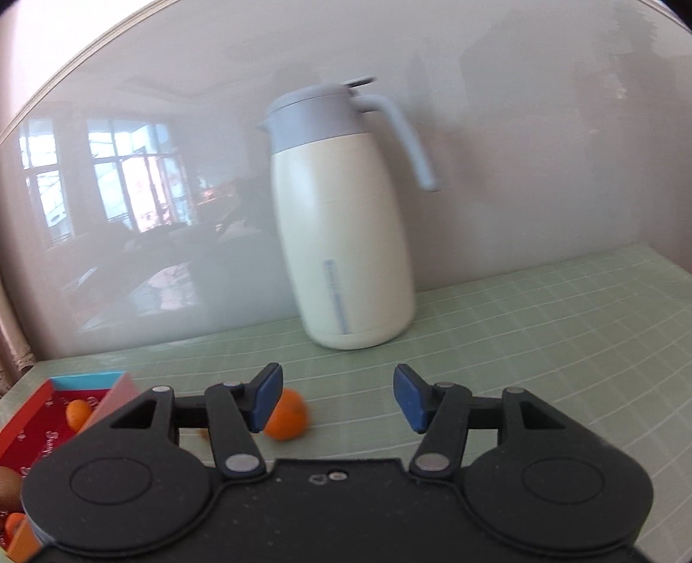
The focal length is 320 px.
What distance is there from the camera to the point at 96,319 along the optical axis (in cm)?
50.3

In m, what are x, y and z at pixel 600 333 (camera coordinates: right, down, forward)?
(0.262, 0.039, 0.243)

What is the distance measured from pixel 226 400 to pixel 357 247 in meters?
0.23

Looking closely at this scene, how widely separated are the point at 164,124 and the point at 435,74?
38.4 centimetres

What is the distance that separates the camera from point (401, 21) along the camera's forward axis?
0.31 m

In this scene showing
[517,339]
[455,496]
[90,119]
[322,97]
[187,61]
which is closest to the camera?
[455,496]

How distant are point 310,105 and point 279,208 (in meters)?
0.11

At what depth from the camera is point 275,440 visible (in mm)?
240

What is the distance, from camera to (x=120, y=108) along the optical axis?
360mm

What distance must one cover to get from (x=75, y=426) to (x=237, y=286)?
30.5 cm

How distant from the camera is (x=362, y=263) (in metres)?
0.30

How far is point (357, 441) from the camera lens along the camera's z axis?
22.4 cm

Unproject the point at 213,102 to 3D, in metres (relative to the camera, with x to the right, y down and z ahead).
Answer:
(-0.173, -0.264, 0.364)

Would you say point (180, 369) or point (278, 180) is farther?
point (180, 369)

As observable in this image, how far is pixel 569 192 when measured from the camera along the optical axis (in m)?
0.38

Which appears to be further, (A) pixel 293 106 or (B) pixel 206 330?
(B) pixel 206 330

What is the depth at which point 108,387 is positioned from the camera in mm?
282

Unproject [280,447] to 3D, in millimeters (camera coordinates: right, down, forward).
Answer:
(-46, 120, 232)

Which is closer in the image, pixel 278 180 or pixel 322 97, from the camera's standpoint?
pixel 322 97

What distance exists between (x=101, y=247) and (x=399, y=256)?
0.49 metres

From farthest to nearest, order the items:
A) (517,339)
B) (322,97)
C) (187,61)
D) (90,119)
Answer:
(90,119) > (187,61) > (517,339) > (322,97)

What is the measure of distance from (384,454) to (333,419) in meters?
0.06

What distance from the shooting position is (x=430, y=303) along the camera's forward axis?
391 mm
